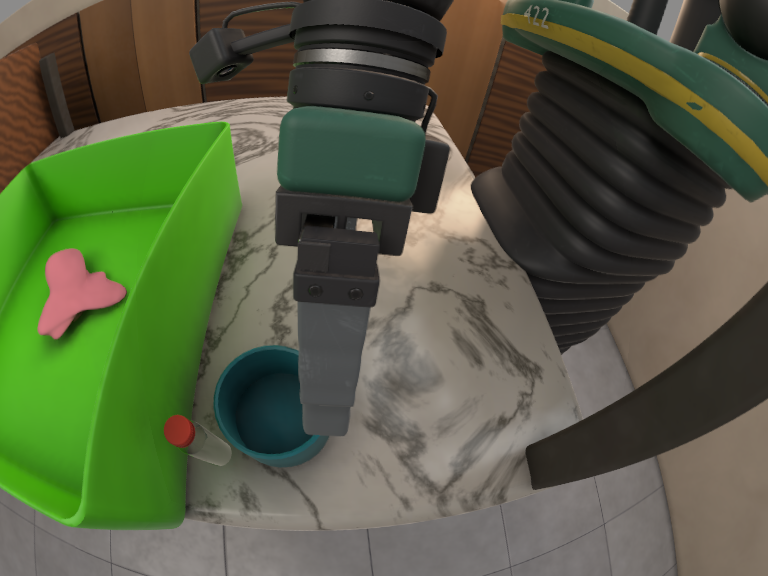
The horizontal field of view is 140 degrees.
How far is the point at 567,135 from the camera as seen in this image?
0.358 metres

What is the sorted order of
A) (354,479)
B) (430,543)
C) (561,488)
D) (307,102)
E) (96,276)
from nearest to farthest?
(307,102)
(354,479)
(96,276)
(430,543)
(561,488)

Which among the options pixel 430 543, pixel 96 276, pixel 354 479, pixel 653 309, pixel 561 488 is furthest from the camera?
pixel 653 309

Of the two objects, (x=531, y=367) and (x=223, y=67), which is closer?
(x=223, y=67)

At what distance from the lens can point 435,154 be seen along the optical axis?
13.1 centimetres

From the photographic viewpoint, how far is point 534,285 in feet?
1.475

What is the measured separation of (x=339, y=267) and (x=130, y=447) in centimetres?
18.9

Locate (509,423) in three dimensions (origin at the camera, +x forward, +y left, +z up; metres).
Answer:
(0.288, -0.130, -0.140)

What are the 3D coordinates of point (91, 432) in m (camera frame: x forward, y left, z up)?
(0.106, 0.159, -0.079)

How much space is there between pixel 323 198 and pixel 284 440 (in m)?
0.233

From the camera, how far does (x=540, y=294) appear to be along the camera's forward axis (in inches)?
18.03

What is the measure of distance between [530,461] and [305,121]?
1.079ft

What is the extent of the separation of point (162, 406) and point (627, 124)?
1.823 feet

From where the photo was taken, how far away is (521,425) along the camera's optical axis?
0.944 ft

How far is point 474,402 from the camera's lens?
11.81 inches

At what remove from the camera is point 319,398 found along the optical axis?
132 millimetres

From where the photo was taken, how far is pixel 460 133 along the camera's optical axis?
1.285 metres

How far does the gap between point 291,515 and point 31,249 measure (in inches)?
24.44

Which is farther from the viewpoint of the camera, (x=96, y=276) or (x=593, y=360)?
(x=593, y=360)

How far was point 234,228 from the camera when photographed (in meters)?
0.401

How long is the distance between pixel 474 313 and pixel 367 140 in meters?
0.315

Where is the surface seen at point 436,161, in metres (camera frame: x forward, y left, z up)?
(0.133, -0.024, 0.057)

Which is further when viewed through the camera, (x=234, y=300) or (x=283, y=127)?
(x=234, y=300)
